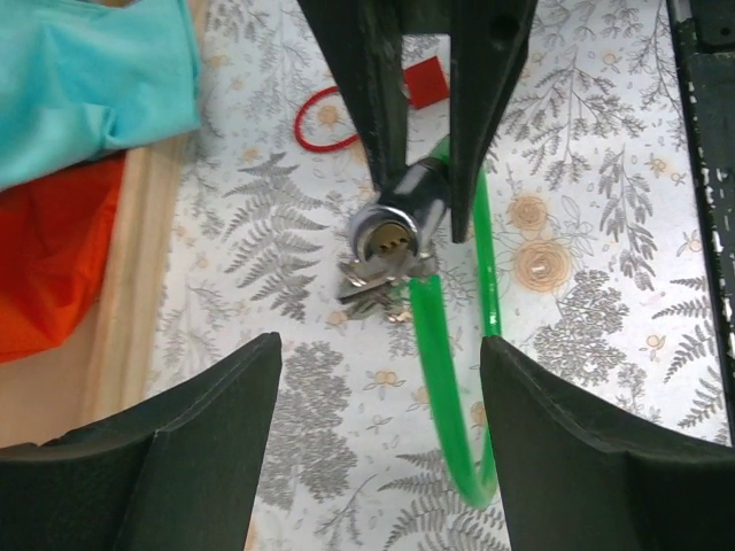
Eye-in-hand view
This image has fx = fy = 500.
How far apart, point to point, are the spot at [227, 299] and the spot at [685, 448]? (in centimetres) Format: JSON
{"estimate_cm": 40.2}
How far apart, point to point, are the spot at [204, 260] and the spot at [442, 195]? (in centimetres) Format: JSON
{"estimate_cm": 33.7}
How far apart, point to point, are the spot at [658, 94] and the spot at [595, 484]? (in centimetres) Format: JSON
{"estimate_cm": 38.4}
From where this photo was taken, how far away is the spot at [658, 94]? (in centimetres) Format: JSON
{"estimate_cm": 35.9}
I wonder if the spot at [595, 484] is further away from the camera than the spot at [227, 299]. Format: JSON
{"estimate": false}
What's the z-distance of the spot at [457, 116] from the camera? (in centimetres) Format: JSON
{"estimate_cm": 14.8}
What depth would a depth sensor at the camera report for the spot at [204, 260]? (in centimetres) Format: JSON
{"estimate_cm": 45.0}
